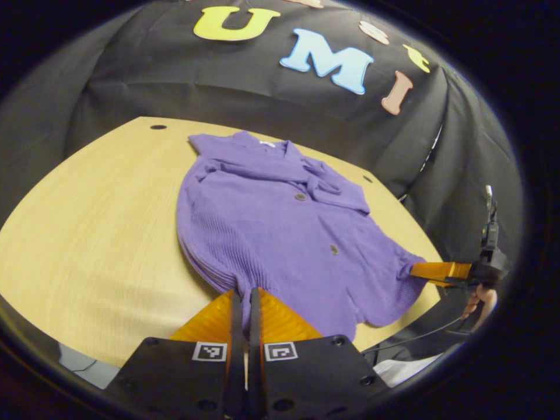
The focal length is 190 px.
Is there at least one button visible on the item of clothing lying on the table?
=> Yes, at least one button is visible on it.
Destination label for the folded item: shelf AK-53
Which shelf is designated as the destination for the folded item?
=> The designated destination is shelf AK-53.
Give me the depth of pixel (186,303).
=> About 14.9 centimeters
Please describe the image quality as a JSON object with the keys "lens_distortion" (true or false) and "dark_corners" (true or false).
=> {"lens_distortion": true, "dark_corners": true}
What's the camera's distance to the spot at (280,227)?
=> About 29.2 centimeters
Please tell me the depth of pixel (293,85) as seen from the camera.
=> About 59.9 centimeters
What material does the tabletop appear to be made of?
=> Light-coloured wood or wood laminate
